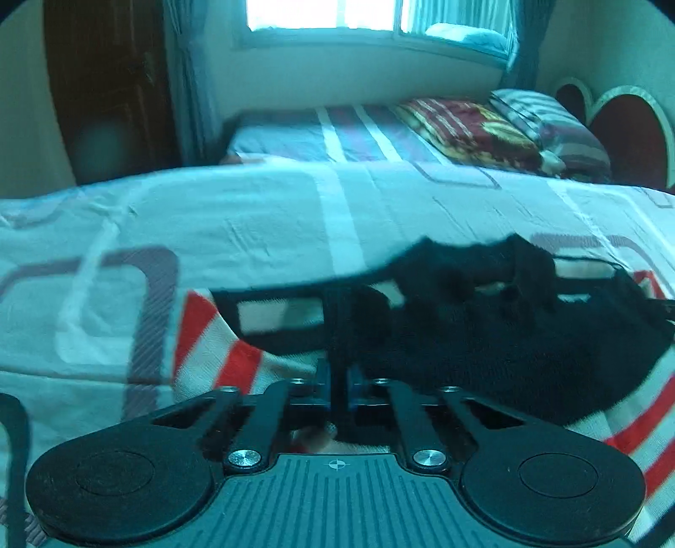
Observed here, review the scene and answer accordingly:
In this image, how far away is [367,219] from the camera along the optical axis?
272 mm

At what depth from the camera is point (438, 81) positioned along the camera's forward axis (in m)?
1.452

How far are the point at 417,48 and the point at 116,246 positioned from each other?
1803 mm

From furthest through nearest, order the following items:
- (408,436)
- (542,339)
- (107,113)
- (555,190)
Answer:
(107,113), (555,190), (542,339), (408,436)

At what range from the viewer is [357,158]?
1018 mm

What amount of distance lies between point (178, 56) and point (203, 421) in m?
1.728

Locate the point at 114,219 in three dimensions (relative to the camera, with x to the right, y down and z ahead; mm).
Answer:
(-233, -75, 259)

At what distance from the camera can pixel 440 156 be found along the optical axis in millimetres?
1088

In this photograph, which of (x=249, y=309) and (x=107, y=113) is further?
(x=107, y=113)

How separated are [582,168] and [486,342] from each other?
1.488 meters

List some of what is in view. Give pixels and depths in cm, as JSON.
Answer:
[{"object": "bedsheet", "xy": [253, 219], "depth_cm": 26.3}]

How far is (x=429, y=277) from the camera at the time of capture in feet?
0.692

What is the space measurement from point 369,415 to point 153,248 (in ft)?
0.753

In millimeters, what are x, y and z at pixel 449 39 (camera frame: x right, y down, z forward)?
(646, -1493, 1335)

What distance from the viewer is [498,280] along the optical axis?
22.0 centimetres

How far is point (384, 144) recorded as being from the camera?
1.136 meters

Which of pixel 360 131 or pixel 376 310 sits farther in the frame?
pixel 360 131

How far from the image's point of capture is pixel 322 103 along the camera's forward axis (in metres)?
1.482
